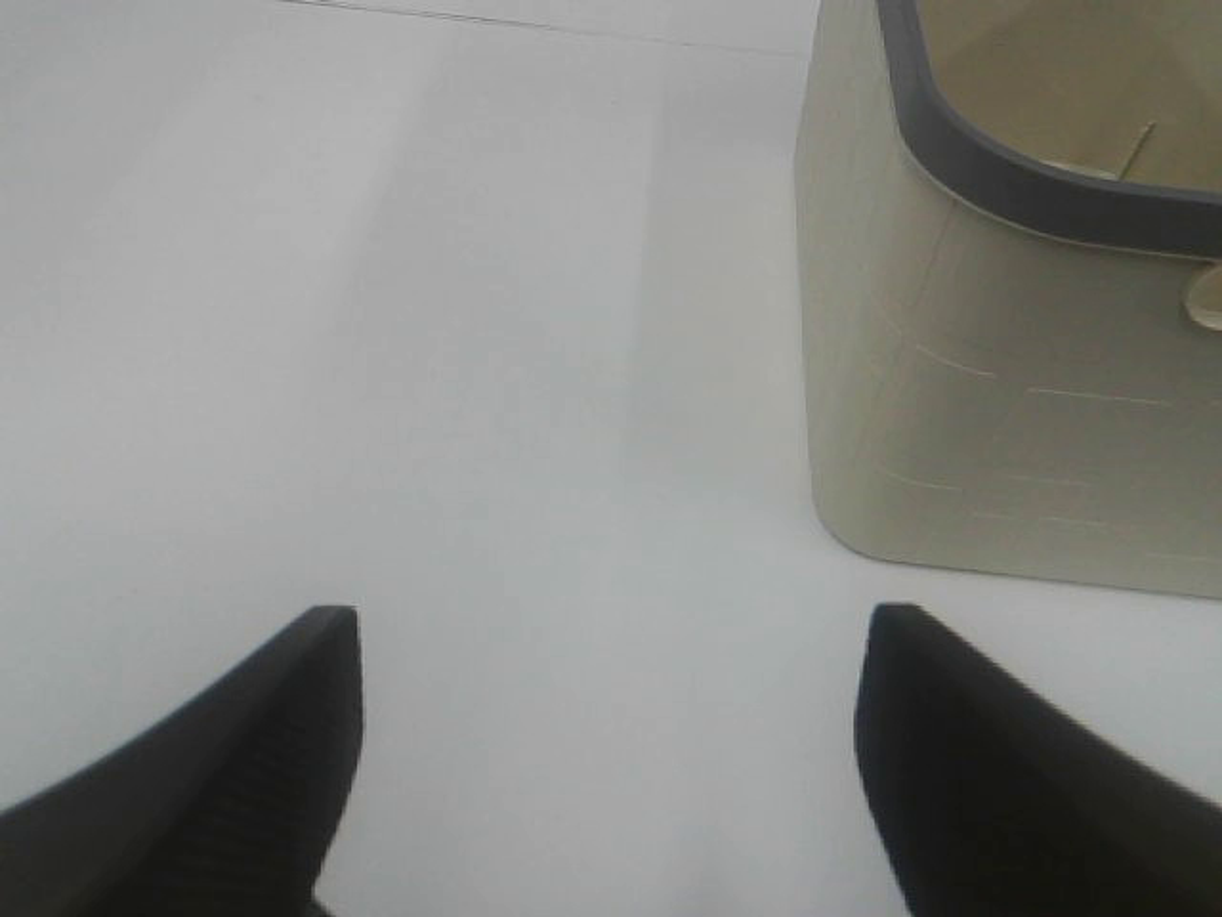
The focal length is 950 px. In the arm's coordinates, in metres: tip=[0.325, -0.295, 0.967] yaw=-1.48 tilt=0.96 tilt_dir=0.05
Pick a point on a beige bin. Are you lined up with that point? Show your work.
Beige bin: pixel (993, 423)
Spot straight below the gripper: below the image
Gap right in the image: about 0.142 m
Gap up in the image: about 0.139 m
Image right, in the arm's axes = (cos(yaw), sin(yaw)) = (cos(-1.48), sin(-1.48)) = (0.091, -0.996)
Image up, in the arm's axes = (-sin(yaw), cos(yaw)) = (0.996, 0.091)
Move = gap right * image right + gap up * image up = 0.142 * (0.091, -0.996) + 0.139 * (0.996, 0.091) = (0.151, -0.129) m
New position = tip + move = (0.325, -0.295) + (0.151, -0.129) = (0.476, -0.424) m
Distance to move = sqrt(0.151^2 + (-0.129)^2) = 0.199 m
Lined up (within 0.02 m)? 0.199 >= 0.02, so no
